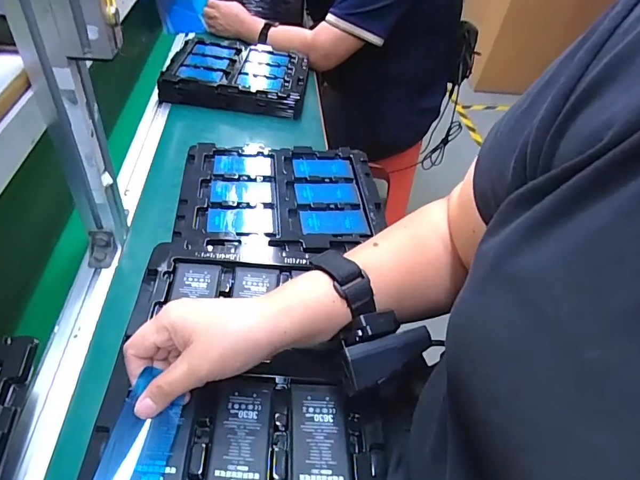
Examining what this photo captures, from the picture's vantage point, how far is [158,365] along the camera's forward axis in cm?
30.2

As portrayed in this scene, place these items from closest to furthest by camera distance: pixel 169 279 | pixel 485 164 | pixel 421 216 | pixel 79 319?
pixel 485 164
pixel 421 216
pixel 169 279
pixel 79 319

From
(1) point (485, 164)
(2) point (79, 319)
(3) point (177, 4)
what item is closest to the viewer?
(1) point (485, 164)

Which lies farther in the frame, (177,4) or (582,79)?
(177,4)

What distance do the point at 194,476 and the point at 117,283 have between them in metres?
0.286

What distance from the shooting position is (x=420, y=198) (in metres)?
1.342

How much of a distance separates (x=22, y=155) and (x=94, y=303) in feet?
0.608

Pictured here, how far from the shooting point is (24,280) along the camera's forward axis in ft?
2.022

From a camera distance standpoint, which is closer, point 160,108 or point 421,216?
point 421,216

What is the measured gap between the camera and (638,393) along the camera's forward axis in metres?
0.134

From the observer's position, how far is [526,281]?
0.174m

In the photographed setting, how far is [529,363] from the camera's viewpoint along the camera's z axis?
162 mm

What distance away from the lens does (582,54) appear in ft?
0.641

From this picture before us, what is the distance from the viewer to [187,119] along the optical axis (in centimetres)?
75.9

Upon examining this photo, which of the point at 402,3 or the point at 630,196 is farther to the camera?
the point at 402,3

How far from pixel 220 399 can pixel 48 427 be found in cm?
19.7

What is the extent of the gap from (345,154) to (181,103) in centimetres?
35.9

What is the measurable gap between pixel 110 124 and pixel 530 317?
3.757ft

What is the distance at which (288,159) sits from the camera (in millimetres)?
634

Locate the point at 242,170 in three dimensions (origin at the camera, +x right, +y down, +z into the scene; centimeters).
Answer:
(-11.6, -10.3, 60.2)

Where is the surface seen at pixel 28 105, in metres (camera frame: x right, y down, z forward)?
(-0.279, -0.128, 0.365)

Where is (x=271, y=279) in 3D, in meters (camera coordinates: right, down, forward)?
(-0.051, 0.040, 0.414)

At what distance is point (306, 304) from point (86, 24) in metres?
0.296
